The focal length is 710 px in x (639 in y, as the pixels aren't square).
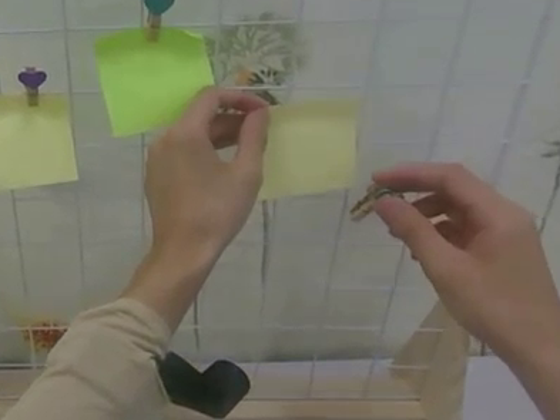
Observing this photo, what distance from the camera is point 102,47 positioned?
0.44 metres

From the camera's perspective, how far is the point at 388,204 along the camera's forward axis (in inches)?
18.65

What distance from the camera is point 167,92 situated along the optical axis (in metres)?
0.47

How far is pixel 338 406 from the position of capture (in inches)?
26.83

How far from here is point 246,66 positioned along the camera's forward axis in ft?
1.79

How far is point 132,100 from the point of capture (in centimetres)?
46.3

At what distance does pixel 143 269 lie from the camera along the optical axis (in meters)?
0.43

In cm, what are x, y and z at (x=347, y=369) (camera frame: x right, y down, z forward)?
(5.4, 15.6, 68.6)

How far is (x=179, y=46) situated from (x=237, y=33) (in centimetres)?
8.1

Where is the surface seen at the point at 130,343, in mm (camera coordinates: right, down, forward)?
(-78, 80, 378)

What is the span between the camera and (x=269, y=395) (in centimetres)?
66.2

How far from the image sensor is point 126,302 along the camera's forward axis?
394 millimetres

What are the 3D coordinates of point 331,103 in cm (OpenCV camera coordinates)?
(3.3, -8.1, 50.8)
